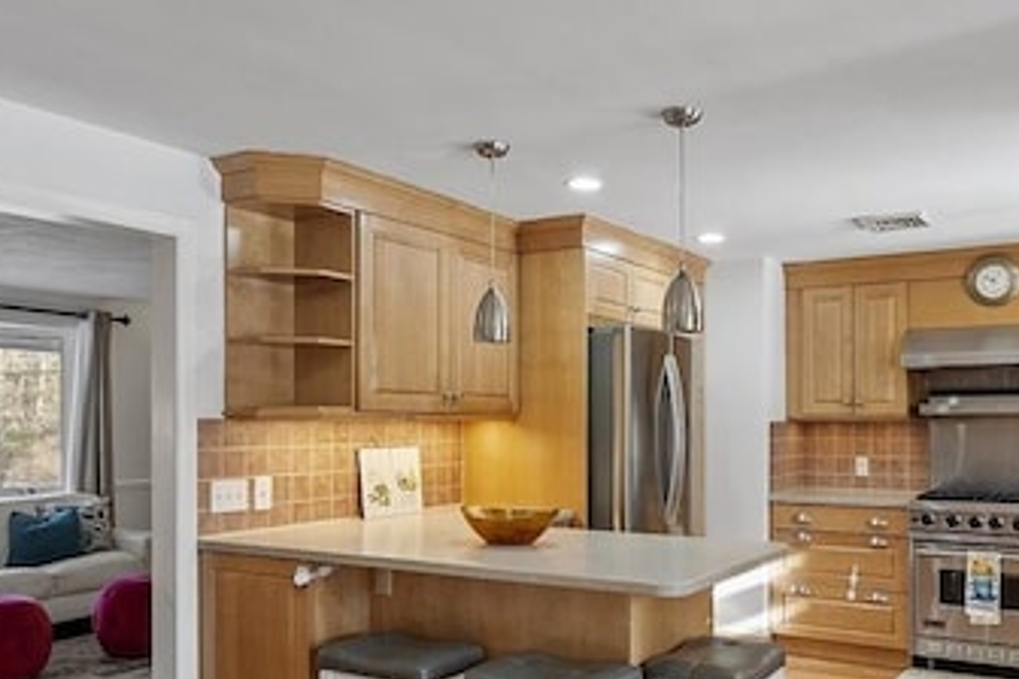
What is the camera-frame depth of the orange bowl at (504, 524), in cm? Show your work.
Edge pixels: (460, 513), (559, 516)
Real span parallel to the image plane ≈ 33.5 cm
Apparent span = √((559 − 460)² + (516 − 513)²) = 99 px
Focal length ≈ 1000 px
Depth = focal length × real span / apparent span = 1000 × 33.5 / 99 = 338.4 cm
